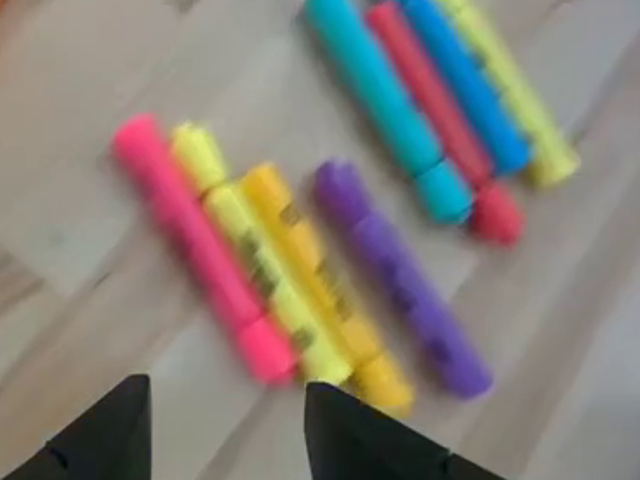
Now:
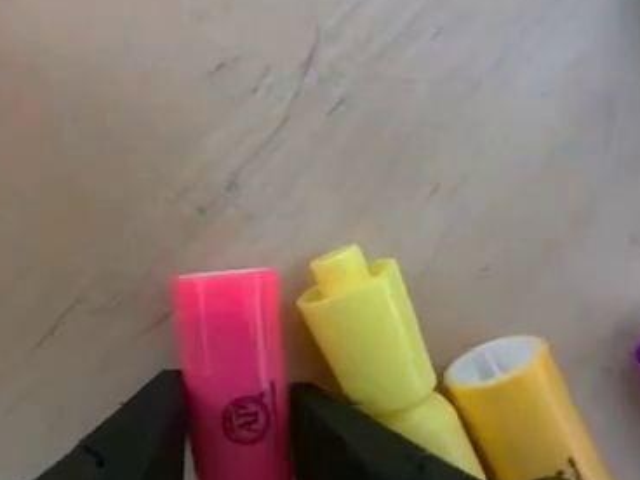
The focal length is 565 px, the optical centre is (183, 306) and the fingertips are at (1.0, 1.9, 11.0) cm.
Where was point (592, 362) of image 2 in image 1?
[298, 179]
